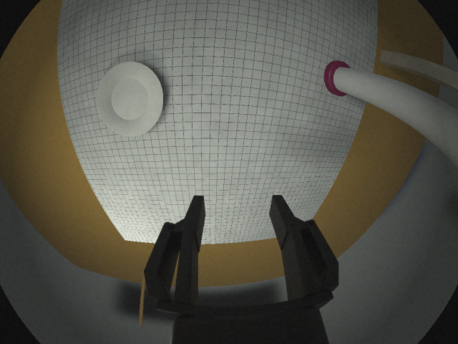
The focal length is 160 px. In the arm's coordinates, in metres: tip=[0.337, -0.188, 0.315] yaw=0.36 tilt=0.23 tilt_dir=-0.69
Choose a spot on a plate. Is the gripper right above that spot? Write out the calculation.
Plate: at (129, 99)
Spot straight below the gripper: (219, 121)
Error right in the picture ≈ -0.187 m
Error up in the picture ≈ 0.073 m
Picture right, in the arm's axes = (cos(yaw), sin(yaw)) = (cos(0.36), sin(0.36)) = (0.936, 0.352)
Picture up, in the arm's axes = (-sin(yaw), cos(yaw)) = (-0.352, 0.936)
Move = error right × picture right + error up × picture up = -0.187 × (0.936, 0.352) + 0.073 × (-0.352, 0.936) = (-0.201, 0.003) m
Target = tip + move = (0.337, -0.188) + (-0.201, 0.003) = (0.136, -0.185) m
Distance to move = √((-0.201)² + 0.003²) = 0.201 m
Lined up (within 0.02 m)? 0.201 ≥ 0.02, so no
